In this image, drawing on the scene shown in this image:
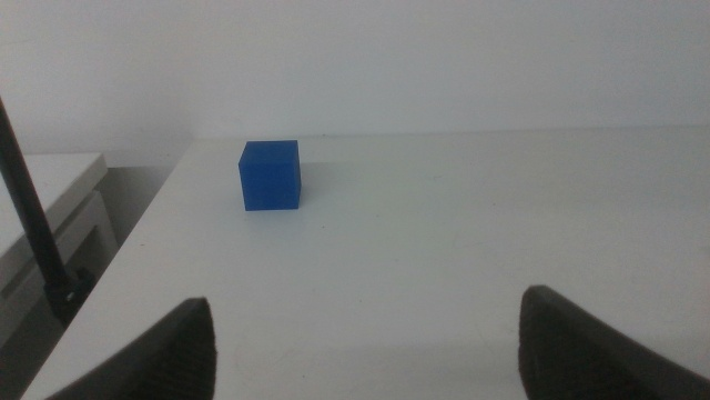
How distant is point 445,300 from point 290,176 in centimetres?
19.2

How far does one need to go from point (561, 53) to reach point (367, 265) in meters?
0.38

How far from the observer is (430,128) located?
65.0 centimetres

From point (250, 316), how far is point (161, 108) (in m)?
0.38

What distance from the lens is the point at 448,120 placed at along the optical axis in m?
0.65

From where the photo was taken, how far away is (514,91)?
2.048ft

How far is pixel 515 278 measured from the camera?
15.44 inches

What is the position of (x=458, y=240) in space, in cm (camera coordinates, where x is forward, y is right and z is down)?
(43.9, 8.6, 3.3)

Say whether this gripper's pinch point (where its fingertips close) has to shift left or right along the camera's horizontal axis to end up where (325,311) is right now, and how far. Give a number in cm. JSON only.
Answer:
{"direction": "left", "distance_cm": 2.9}

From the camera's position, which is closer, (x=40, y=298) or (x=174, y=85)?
(x=40, y=298)

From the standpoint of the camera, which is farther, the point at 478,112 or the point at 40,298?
the point at 478,112

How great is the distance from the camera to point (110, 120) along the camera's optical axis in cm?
65.1

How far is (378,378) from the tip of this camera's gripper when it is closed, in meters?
0.21

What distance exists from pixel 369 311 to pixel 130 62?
1.487 feet

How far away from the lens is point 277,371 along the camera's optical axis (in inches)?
12.61

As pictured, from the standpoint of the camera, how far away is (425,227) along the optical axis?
1.508 ft

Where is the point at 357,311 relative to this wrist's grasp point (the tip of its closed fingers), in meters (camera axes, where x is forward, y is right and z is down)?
(0.246, -0.006, 0.051)

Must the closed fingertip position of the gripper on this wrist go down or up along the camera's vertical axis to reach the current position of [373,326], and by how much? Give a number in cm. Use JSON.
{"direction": "down", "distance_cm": 5.8}

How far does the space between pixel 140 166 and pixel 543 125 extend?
536 mm

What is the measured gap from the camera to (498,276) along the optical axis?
394 millimetres

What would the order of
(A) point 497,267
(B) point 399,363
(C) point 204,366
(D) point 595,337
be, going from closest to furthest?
(D) point 595,337 < (C) point 204,366 < (B) point 399,363 < (A) point 497,267

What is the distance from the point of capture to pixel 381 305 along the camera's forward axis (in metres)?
0.37

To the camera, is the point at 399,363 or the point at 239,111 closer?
the point at 399,363

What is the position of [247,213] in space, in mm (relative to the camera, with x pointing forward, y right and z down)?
(494, -111, 11)

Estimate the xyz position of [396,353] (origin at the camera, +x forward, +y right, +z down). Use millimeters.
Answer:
(330, 24, 99)

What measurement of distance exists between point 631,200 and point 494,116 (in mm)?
209

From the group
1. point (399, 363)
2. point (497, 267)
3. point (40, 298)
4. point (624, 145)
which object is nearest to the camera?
point (399, 363)
